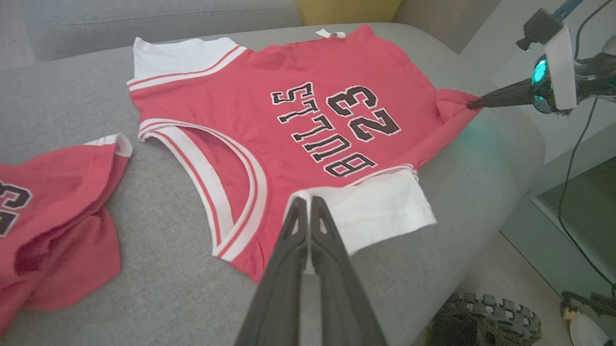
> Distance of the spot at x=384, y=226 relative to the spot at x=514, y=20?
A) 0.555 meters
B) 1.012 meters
B) 1.012 meters
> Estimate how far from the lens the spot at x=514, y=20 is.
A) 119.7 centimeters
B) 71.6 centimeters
B) 71.6 centimeters
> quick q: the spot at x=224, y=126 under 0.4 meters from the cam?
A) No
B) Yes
B) Yes
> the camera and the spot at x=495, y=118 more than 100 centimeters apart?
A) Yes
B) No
B) No
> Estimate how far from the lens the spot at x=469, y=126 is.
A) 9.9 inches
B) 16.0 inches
B) 16.0 inches
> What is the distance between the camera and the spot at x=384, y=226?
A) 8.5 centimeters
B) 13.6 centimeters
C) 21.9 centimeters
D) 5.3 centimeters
B) 13.6 centimeters
